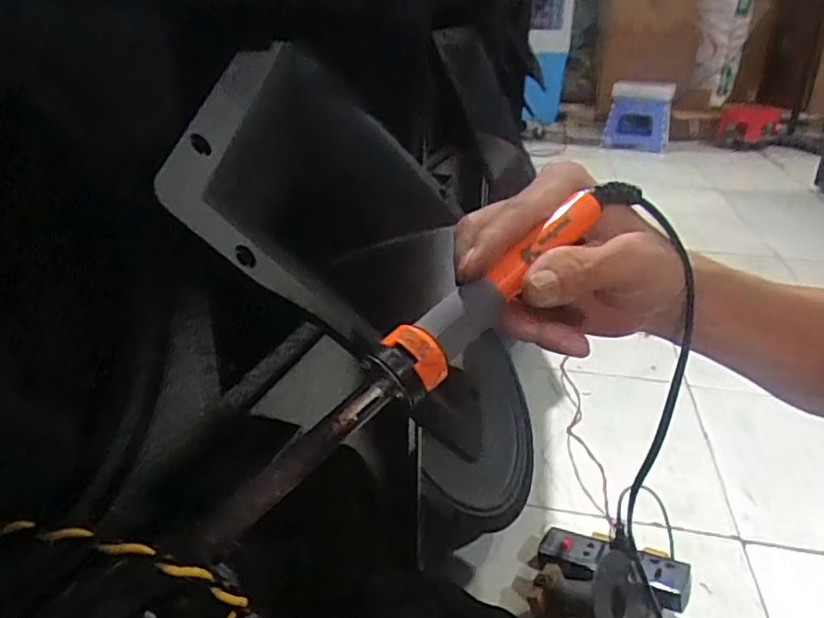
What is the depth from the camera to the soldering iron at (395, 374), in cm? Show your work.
Opposite edges: (211, 561), (585, 190)
Actual span across the line of sight ≈ 19.7 cm
Span in pixels = √((585 - 211)² + (561 - 190)²) = 527 px
Focal length ≈ 620 px
Depth = focal length · actual span / span in pixels = 620 · 19.7 / 527 = 23.2 cm
